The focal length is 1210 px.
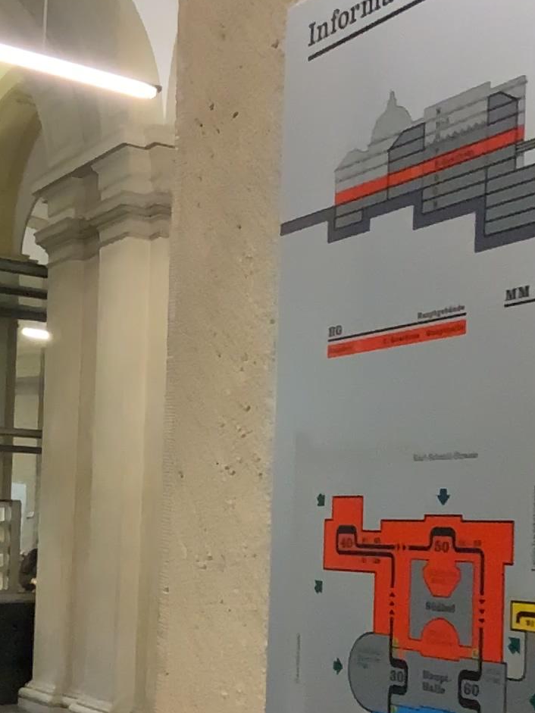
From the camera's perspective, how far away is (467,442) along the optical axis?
0.77m

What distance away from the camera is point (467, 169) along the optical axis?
0.79m

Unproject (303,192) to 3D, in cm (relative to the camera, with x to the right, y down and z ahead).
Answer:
(3, -13, 96)

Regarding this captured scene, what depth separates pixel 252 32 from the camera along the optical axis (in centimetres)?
106

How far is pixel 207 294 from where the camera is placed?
1089mm

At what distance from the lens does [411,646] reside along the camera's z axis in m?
0.79

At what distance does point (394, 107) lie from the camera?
0.87 m

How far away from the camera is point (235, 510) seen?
3.30ft

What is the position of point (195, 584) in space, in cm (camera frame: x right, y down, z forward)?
(-6, 20, 105)

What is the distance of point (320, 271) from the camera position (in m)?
0.92

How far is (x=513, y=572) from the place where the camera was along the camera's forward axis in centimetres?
72
